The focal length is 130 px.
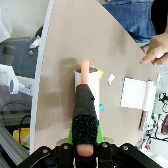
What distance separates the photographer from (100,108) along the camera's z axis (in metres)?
0.35

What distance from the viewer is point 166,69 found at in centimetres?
327.3

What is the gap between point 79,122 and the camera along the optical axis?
99mm

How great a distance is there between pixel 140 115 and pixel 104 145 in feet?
2.48

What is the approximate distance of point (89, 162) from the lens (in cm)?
9.4

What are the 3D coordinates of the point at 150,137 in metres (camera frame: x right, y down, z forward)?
(1.343, 1.048, 2.327)

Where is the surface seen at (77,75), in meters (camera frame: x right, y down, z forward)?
(-0.012, -0.016, 0.236)

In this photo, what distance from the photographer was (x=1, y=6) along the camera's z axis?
30.22 inches

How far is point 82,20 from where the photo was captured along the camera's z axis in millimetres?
251

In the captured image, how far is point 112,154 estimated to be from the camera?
0.10 metres

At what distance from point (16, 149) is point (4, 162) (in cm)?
37.5

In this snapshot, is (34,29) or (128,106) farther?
(34,29)

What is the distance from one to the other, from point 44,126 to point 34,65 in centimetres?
46.6

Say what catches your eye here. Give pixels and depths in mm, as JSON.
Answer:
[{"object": "drum", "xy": [93, 79], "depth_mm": 229}]

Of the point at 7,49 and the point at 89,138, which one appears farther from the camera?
the point at 7,49

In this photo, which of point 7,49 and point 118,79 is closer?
point 118,79

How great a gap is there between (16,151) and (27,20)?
3.233 feet

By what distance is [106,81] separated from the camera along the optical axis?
1.168ft
